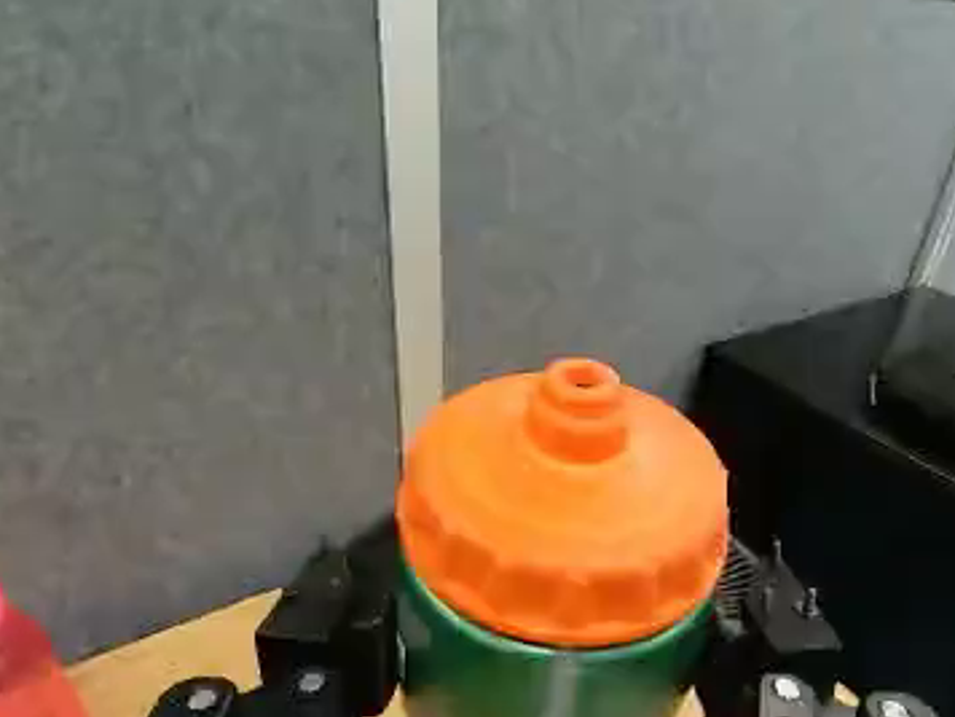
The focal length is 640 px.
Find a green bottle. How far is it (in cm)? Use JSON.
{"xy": [562, 498], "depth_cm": 11.8}
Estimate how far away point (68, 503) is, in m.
0.419
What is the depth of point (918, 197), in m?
0.885
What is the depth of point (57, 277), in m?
0.361
